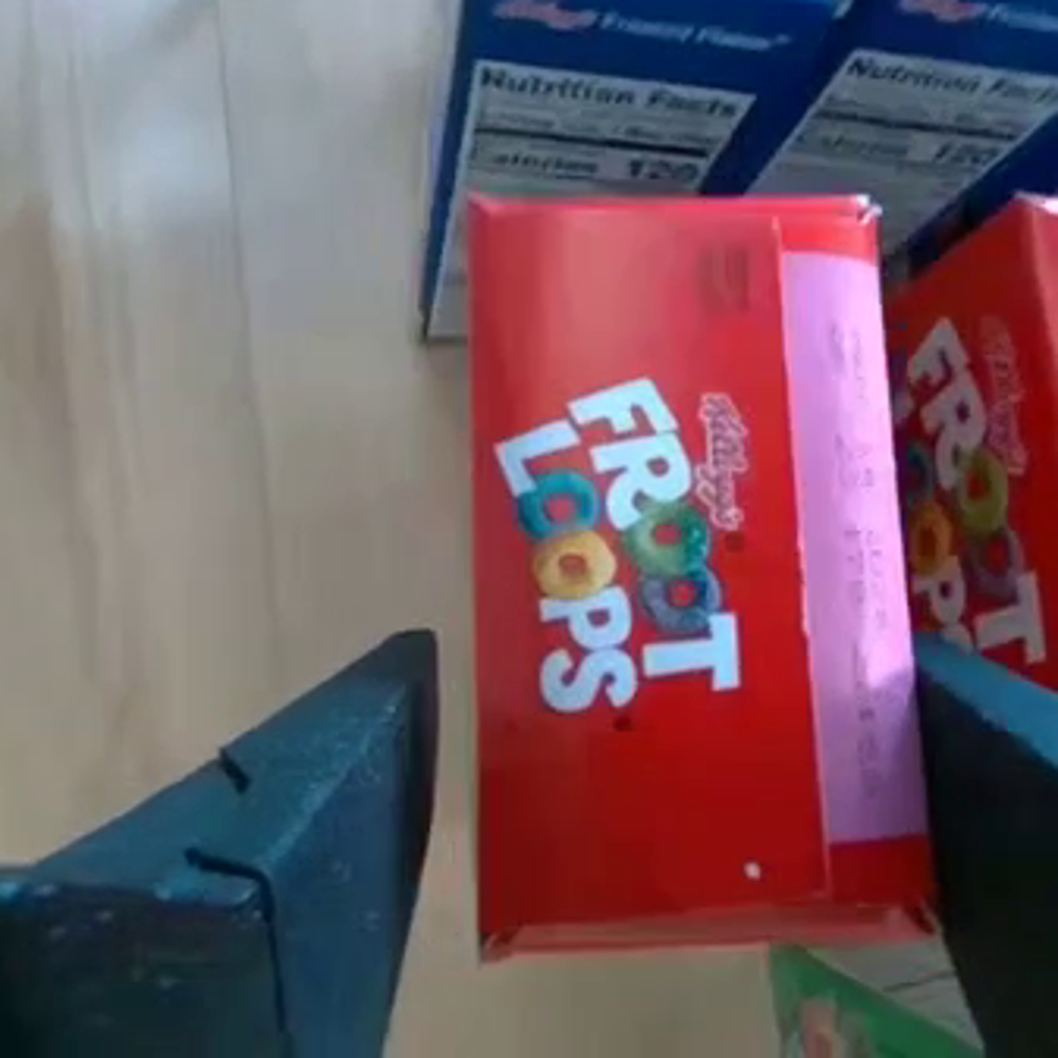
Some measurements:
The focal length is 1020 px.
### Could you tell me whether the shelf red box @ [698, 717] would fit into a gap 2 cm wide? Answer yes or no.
No.

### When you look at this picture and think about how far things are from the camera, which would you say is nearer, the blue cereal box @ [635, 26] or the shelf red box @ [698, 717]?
shelf red box

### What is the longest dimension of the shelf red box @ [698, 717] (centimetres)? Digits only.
6.8

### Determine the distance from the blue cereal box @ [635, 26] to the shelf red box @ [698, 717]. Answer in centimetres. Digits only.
8.6

